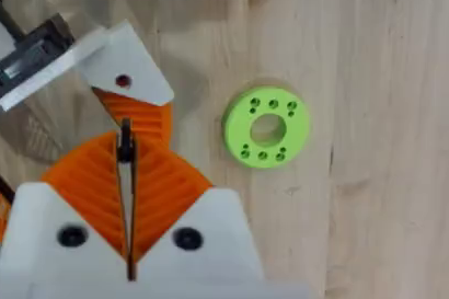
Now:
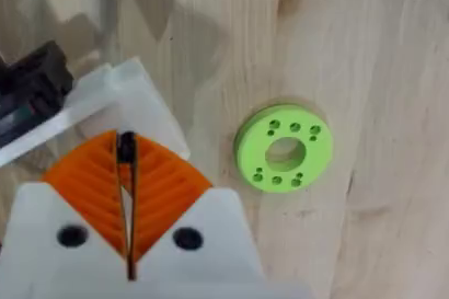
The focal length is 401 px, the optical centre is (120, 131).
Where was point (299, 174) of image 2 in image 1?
[282, 149]
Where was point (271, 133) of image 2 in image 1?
[252, 110]
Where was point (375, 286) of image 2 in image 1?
[367, 261]
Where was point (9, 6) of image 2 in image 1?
[15, 9]
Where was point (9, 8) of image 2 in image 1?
[15, 10]
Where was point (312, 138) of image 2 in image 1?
[290, 113]
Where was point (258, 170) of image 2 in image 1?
[245, 146]
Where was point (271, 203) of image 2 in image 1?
[260, 181]
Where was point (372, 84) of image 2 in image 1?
[339, 63]
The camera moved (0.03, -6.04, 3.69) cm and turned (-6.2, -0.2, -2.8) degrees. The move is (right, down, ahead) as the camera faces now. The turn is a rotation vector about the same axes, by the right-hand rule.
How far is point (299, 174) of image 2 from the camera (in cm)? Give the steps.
In image 1: (282, 149)
Lens distortion: small
With the camera's turn undone = (282, 149) rotated by (6.2, 0.2, 2.8) degrees = (284, 114)
Disparity in y = 114 - 174 = -60 px
Pixels from centre = 114 - 131 = -17 px
Depth = (focal length * move down - pixels from centre * move ahead) / disparity = (401 * (-6.04) - (-17) * 3.69) / (-60) = (-2422.04 - (-62.73)) / (-60) = -2359.31 / (-60) = 39.3 cm
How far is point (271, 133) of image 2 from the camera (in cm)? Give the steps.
In image 1: (252, 110)
Lens distortion: small
With the camera's turn undone = (252, 110) rotated by (6.2, 0.2, 2.8) degrees = (257, 73)
Disparity in y = 73 - 133 = -60 px
Pixels from centre = 73 - 131 = -58 px
Depth = (focal length * move down - pixels from centre * move ahead) / disparity = (401 * (-6.04) - (-58) * 3.69) / (-60) = (-2422.04 - (-214.02)) / (-60) = -2208.02 / (-60) = 36.8 cm
